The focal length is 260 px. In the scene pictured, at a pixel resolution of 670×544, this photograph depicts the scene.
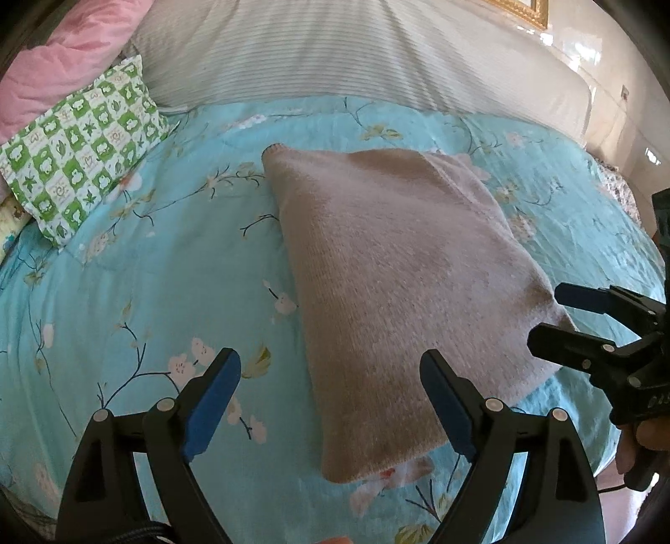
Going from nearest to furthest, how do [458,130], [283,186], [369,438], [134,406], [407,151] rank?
[369,438]
[134,406]
[283,186]
[407,151]
[458,130]

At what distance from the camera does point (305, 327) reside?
0.147 metres

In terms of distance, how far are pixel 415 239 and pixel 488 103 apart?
0.585 meters

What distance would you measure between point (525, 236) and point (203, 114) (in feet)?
1.942

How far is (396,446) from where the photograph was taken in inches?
4.38

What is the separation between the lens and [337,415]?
0.119 metres

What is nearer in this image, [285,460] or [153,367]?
[285,460]

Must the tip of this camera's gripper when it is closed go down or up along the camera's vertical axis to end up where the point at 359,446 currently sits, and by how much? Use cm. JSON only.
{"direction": "down", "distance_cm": 5.0}

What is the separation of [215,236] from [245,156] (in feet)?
0.519

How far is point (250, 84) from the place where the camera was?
0.395 meters

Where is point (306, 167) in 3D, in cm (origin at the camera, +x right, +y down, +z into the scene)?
(-2.3, -10.3, 22.1)

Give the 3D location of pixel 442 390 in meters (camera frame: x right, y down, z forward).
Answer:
(0.043, 0.043, 0.087)

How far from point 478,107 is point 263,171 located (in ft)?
1.779

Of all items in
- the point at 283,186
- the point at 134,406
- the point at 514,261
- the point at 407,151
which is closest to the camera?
the point at 134,406

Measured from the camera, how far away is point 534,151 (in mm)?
388

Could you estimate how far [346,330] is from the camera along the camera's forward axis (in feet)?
0.435

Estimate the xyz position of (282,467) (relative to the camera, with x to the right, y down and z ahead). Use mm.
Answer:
(-30, 118, 129)

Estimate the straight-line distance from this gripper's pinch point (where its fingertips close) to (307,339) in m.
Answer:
0.018

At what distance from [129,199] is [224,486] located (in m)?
0.387

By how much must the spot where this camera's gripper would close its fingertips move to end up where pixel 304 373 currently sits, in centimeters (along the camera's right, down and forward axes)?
(-1.8, 3.0, 4.0)

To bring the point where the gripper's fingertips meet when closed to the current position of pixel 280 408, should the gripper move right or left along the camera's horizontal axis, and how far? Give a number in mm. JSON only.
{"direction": "left", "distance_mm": 33}

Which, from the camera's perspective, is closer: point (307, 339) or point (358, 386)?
point (358, 386)

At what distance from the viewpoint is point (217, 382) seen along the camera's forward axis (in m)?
0.085

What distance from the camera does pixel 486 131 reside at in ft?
1.354

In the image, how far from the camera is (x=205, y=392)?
7.6 centimetres

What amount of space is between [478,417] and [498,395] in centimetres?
9.0

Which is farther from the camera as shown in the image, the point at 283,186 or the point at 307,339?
the point at 283,186
